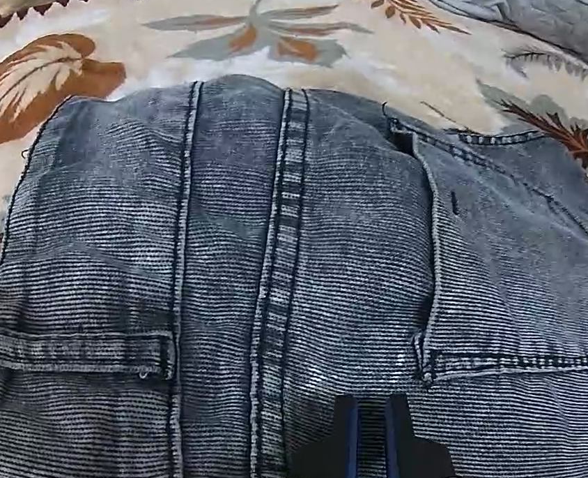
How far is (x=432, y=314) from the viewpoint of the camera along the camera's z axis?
130 millimetres

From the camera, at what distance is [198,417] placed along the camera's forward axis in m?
0.11

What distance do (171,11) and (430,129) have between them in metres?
0.25

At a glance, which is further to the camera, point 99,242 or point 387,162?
point 387,162

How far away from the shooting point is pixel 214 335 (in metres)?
0.12

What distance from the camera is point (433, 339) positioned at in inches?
5.05

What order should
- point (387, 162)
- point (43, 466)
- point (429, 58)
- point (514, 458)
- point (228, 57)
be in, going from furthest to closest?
1. point (429, 58)
2. point (228, 57)
3. point (387, 162)
4. point (514, 458)
5. point (43, 466)

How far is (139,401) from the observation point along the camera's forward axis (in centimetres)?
10.5

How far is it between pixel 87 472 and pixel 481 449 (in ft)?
0.40

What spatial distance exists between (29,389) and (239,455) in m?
0.07

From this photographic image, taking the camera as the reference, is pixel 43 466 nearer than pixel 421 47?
Yes

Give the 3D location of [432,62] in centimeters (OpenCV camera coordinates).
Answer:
(11.1, -15.3, 32.9)

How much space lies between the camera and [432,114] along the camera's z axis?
0.901 ft

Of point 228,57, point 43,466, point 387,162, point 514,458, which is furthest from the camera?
point 228,57

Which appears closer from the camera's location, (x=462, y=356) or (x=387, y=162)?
(x=462, y=356)

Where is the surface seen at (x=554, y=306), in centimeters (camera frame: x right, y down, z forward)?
(10.7, 2.6, 15.1)

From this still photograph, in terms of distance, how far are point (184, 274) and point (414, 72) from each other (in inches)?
10.25

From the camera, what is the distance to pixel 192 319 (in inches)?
4.69

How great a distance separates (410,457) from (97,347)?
8.8cm

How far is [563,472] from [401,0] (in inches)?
17.85

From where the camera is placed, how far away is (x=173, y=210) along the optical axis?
0.436 ft

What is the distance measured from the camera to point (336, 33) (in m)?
0.32

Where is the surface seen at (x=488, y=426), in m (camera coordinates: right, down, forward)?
(0.064, 0.062, 0.122)
